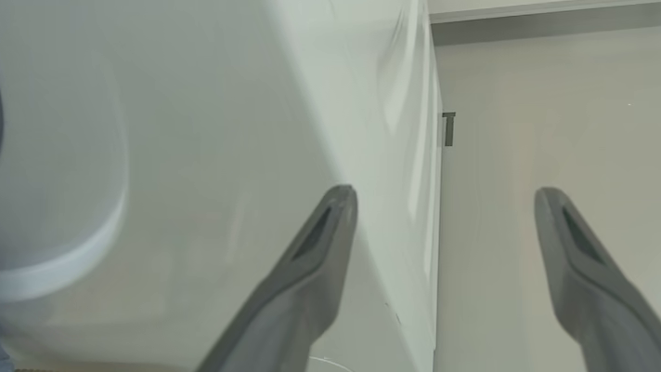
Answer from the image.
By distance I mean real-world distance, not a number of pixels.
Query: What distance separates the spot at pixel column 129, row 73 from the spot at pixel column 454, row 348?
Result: That's roughly 40.5 cm.
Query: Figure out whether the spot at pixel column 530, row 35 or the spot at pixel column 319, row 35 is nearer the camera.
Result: The spot at pixel column 319, row 35 is closer.
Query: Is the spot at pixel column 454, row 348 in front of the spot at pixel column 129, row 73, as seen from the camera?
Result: No.
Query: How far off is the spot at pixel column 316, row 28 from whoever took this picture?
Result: Roughly 19.0 cm from the viewpoint.
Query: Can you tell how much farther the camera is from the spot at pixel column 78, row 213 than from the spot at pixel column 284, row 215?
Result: Roughly 4.9 cm farther from the camera.
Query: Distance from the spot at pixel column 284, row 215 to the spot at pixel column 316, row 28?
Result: That's roughly 9.7 cm.
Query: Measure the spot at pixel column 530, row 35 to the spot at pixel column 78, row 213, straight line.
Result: approx 81.2 cm
